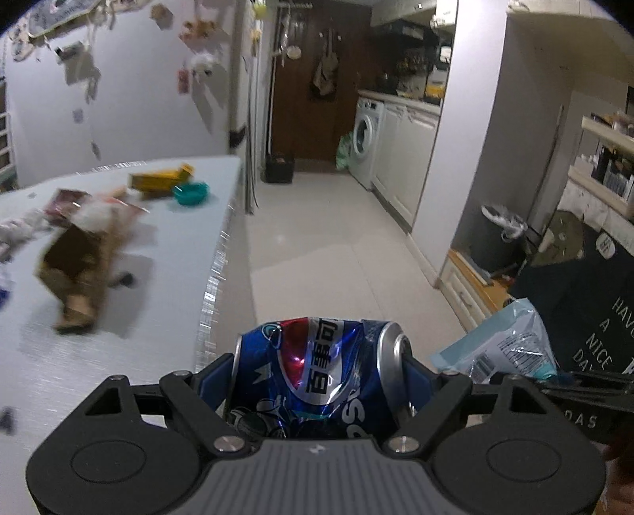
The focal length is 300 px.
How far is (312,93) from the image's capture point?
260.1cm

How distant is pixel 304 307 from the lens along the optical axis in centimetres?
134.1

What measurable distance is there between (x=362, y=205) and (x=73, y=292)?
2.30 metres

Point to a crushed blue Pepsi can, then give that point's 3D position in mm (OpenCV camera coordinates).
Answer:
(313,369), at (-1, 34, 124)

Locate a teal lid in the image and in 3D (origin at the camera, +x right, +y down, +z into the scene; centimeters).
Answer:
[190,194], at (-17.1, -12.9, 36.4)

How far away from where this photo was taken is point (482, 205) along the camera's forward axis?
122.2 centimetres

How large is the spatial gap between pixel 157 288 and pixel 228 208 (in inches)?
6.64

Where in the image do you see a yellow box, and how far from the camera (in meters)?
(163, 180), 0.372 meters

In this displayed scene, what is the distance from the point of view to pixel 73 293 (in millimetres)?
193

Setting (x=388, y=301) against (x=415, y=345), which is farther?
(x=388, y=301)

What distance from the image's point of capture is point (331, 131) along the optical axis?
2905mm

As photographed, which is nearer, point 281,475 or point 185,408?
point 281,475

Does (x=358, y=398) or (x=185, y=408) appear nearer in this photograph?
(x=185, y=408)

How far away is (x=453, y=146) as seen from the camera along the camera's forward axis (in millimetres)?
1274

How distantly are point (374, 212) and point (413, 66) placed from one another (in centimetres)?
168.0

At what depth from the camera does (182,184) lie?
1.259 feet

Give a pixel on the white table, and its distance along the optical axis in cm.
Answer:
(119,325), 19.8 cm

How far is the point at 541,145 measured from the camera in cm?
95.5

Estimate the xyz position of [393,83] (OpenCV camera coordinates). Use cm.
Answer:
(75.4, -201.4, 231.8)

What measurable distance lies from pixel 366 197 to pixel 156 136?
1900 mm

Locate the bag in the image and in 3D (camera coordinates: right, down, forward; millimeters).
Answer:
(503, 349), at (141, 45, 187)

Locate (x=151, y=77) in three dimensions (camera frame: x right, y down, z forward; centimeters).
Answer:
(-61.4, -78.7, 76.0)

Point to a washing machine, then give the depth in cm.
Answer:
(367, 143), 241.0 cm
